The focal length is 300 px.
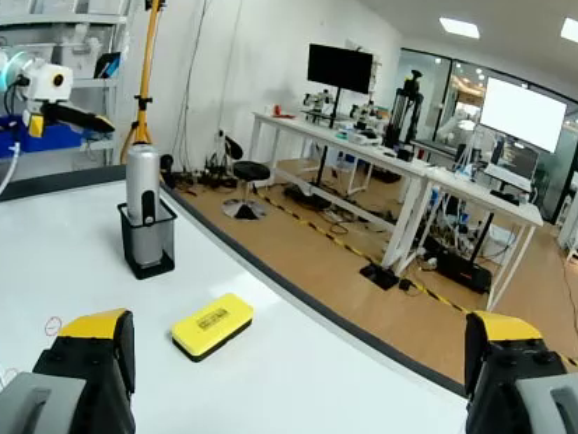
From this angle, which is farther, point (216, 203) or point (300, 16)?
point (300, 16)

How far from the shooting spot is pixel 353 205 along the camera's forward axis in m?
2.707

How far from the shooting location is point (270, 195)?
9.221ft

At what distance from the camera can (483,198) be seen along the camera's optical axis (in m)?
1.407

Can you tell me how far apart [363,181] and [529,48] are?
3.514 metres

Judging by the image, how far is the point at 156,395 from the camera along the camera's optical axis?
10.01 inches

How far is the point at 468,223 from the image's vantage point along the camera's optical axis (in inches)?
111.58

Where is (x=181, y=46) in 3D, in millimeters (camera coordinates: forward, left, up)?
(2193, 987, 1492)

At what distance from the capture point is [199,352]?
302mm

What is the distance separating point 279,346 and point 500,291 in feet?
5.606

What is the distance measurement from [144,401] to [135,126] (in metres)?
2.074

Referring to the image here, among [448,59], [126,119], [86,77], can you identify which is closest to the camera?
[86,77]

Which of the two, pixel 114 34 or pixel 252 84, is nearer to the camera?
pixel 114 34

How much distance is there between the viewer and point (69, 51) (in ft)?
3.968

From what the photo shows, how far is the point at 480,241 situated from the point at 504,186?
1.745 ft

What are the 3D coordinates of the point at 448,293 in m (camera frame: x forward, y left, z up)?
(1.806, -1.105, -0.559)

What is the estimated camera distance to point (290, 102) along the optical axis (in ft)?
11.552

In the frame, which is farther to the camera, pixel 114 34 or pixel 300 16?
pixel 300 16

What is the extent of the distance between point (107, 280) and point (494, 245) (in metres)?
2.911

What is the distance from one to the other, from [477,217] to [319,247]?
2.224 m

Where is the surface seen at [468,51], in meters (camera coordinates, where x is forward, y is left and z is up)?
(4.248, -3.465, 3.127)

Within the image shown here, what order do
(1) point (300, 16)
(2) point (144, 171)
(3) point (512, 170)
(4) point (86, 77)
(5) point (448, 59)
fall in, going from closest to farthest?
(2) point (144, 171), (4) point (86, 77), (3) point (512, 170), (1) point (300, 16), (5) point (448, 59)

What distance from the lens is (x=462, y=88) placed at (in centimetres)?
461.6
